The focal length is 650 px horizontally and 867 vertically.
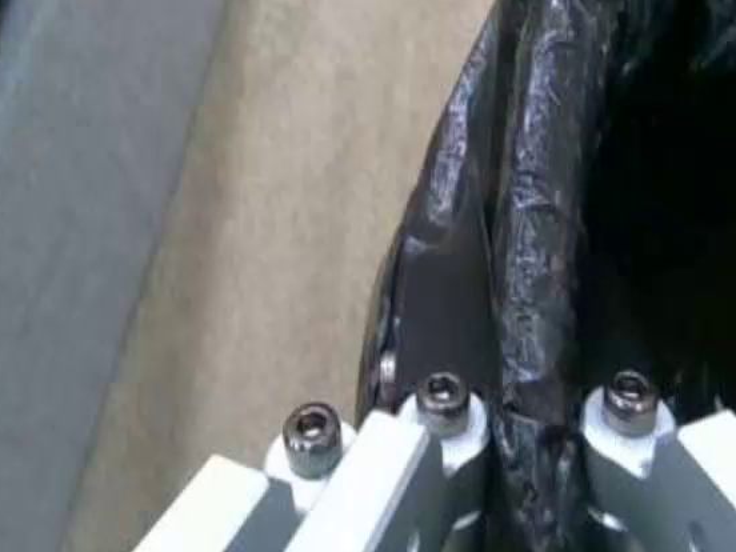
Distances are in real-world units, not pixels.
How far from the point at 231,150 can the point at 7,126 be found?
191mm

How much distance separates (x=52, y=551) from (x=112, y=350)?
0.106 metres

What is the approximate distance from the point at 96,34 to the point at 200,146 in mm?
132

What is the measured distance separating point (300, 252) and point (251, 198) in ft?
0.201

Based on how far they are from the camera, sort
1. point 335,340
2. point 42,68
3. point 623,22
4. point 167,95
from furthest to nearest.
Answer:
point 167,95 > point 335,340 > point 42,68 > point 623,22

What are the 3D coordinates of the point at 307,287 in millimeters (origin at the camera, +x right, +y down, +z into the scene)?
(-43, 6, 491)

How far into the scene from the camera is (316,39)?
1.850 feet

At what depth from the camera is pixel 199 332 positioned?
50.7cm

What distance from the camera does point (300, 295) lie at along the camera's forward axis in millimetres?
491

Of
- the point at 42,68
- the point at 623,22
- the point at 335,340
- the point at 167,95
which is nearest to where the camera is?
the point at 623,22

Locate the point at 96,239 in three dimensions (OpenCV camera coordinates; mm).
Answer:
(-183, -20, 470)

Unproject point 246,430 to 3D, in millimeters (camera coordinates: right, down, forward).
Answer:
(-82, 79, 471)

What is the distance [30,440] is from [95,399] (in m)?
0.059

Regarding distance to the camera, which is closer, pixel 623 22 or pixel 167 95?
pixel 623 22

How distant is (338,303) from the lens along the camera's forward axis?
1.574 feet

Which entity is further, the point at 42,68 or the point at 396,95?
the point at 396,95

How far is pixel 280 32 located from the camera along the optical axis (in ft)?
1.895

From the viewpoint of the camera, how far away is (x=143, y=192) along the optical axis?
51.2 centimetres

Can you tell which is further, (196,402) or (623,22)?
(196,402)

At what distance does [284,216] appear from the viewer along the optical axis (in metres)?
0.517

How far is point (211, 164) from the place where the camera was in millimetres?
555

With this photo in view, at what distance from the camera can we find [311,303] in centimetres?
48.7

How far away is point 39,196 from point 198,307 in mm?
133
